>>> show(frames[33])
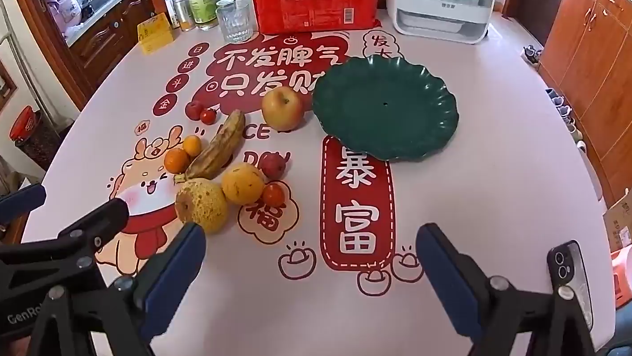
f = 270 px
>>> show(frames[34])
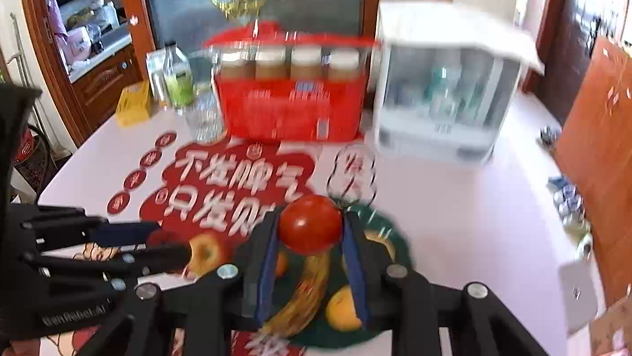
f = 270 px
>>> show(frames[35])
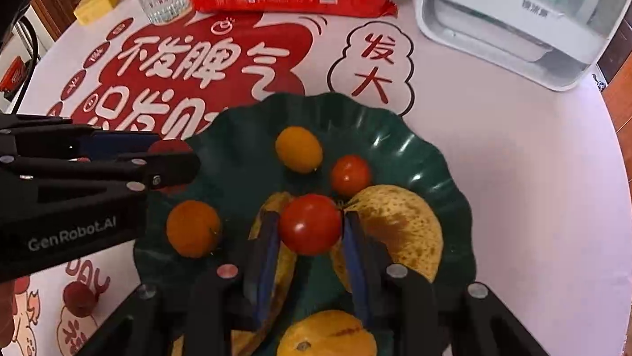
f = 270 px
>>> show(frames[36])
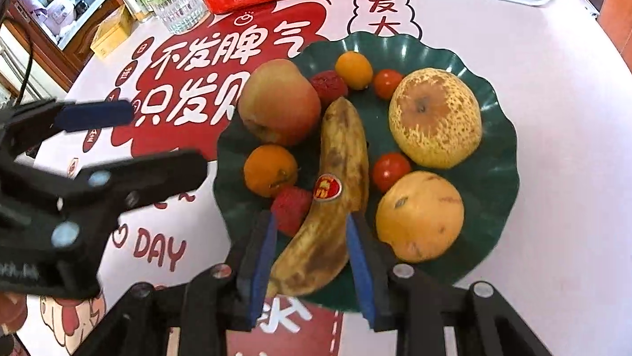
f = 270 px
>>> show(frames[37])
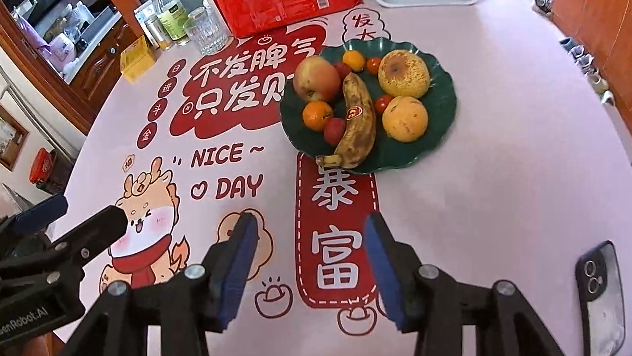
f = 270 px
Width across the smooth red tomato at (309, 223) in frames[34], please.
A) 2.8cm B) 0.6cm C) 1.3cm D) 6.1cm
A) 2.8cm
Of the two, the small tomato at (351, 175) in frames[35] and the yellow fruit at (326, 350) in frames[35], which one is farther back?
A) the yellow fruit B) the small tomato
B) the small tomato
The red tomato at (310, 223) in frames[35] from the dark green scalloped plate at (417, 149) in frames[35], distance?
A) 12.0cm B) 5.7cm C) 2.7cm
A) 12.0cm
